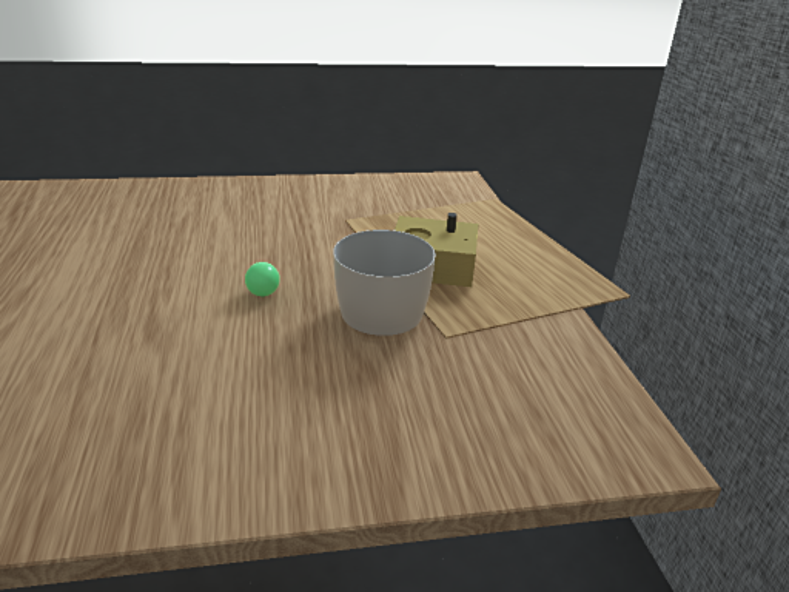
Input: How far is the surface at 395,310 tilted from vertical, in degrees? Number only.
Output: 7
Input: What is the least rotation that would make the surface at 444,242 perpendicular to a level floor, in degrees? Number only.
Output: 89
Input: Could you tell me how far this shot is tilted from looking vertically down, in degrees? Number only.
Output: 59
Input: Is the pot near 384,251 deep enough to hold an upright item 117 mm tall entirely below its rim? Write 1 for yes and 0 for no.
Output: 0
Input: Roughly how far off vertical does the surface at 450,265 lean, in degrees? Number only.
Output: 0
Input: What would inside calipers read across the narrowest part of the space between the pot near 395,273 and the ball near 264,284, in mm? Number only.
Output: 79
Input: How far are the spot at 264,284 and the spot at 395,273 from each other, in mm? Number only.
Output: 163
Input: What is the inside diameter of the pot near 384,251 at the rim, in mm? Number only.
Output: 115
